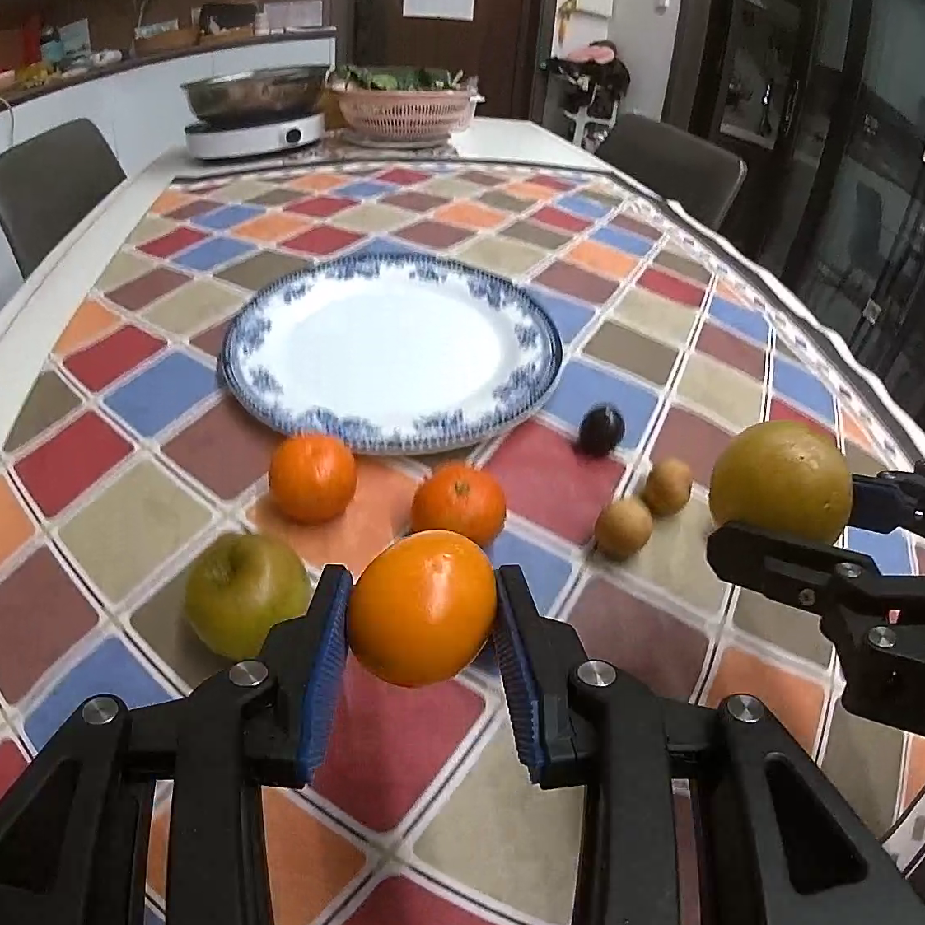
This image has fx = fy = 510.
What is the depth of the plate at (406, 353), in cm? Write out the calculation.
Physical size ≈ 21.3 cm
Opposite edges: (222, 350), (562, 357)
Size in the image = sqrt((562 - 222)^2 + (357 - 350)^2) = 340 px
Distance from the camera = focal length * physical size / size in the image = 510 * 21.3 / 340 = 31.9 cm
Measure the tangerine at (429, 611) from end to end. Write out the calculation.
Physical size ≈ 3.0 cm
Opposite edges: (367, 568), (480, 648)
Size in the image = sqrt((480 - 367)^2 + (648 - 568)^2) = 138 px
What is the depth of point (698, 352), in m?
0.351
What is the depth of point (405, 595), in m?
0.099
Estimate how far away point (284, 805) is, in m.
0.143
